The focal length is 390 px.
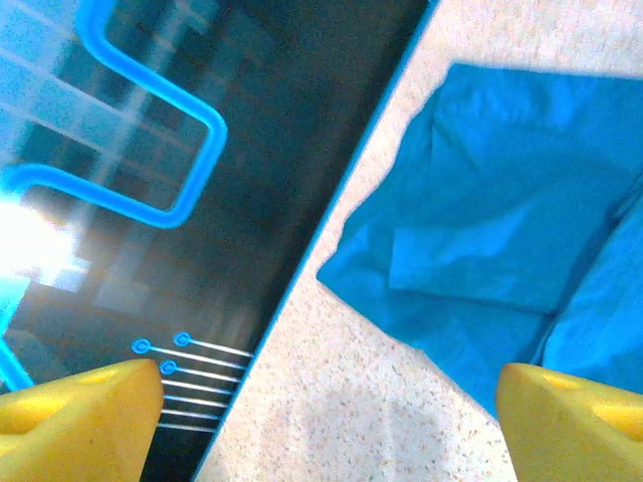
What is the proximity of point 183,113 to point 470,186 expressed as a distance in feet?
0.901

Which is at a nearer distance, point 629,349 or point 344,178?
point 629,349

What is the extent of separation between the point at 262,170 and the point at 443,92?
20.3cm

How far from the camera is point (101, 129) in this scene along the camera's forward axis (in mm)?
347

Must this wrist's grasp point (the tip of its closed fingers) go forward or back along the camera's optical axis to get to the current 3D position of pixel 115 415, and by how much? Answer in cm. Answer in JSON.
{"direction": "back", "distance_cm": 1.7}

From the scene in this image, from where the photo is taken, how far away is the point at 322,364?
38.9 centimetres

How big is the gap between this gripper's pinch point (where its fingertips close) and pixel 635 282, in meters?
0.200

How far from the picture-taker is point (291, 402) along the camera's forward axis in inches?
15.78

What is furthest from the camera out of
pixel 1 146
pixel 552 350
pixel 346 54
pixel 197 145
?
pixel 346 54

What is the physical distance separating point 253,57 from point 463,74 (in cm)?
20.7

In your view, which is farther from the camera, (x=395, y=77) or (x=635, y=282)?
(x=395, y=77)

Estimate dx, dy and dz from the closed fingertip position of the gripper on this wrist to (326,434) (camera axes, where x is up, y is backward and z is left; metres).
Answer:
(-0.142, -0.261, -0.003)

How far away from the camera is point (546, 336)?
0.760ft

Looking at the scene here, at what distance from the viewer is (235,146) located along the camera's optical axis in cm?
41.3

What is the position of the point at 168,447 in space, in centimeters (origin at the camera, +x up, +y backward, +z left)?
(-25.3, -47.3, 18.7)

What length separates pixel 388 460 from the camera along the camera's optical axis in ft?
0.984

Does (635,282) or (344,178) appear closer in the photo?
(635,282)

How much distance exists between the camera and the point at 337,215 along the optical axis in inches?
17.88

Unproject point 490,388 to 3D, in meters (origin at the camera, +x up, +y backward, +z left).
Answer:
(-0.095, -0.250, -0.109)

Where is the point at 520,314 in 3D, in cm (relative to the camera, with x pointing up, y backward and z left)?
(-4.9, -25.5, -13.1)

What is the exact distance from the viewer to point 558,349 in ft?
0.736

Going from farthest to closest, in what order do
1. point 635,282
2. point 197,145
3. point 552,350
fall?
point 197,145 > point 552,350 > point 635,282

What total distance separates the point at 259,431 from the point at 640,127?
0.425 meters

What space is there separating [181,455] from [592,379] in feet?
1.526

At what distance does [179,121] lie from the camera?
378mm

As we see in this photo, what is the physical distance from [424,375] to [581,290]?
0.433 ft

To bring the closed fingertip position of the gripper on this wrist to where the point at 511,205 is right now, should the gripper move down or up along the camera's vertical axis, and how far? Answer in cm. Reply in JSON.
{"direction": "up", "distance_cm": 6.0}
